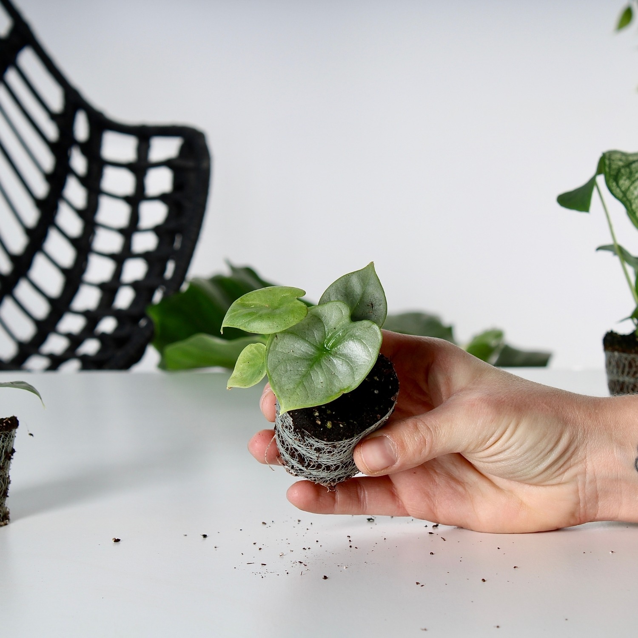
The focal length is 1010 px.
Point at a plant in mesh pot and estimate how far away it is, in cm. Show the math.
Position in the image: (320, 368)
Edges: (302, 290), (335, 483)
Apparent size = sqrt((335 - 302)^2 + (483 - 290)^2) = 196 px
Physical size ≈ 9.4 cm
Depth = focal length * physical size / apparent size = 1010 * 9.4 / 196 = 48.4 cm
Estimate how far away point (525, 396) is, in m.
0.513
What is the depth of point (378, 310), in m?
0.489
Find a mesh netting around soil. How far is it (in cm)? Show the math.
Position in the image: (317, 451)
Edges: (277, 445), (351, 457)
Apparent size = sqrt((351 - 277)^2 + (457 - 445)^2) = 75 px
Physical size ≈ 3.8 cm
Depth = focal length * physical size / apparent size = 1010 * 3.8 / 75 = 51.2 cm
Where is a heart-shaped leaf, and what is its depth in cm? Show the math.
Position in the image: (321, 356)
Edges: (272, 389), (372, 321)
Apparent size = sqrt((372 - 272)^2 + (389 - 321)^2) = 121 px
Physical size ≈ 5.5 cm
Depth = focal length * physical size / apparent size = 1010 * 5.5 / 121 = 45.9 cm
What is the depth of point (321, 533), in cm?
54.8
